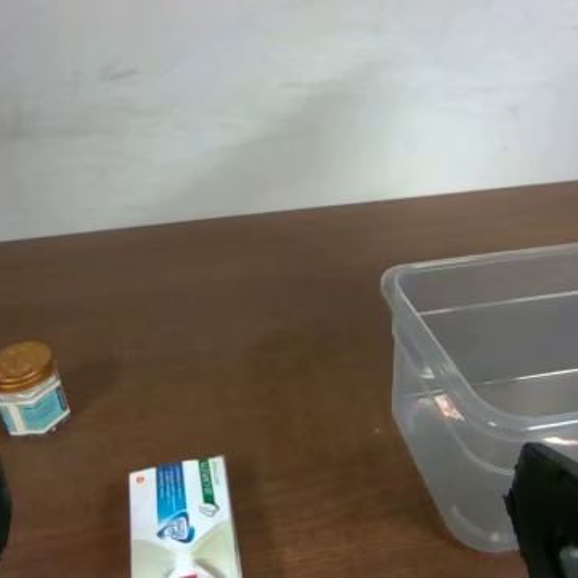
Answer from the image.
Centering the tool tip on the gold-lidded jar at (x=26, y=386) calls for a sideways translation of 14.3 centimetres to the left.
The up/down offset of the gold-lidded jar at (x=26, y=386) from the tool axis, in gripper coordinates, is 11.6 centimetres down.
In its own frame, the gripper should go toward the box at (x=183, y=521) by 3.8 centimetres to the left and 13.4 centimetres down.
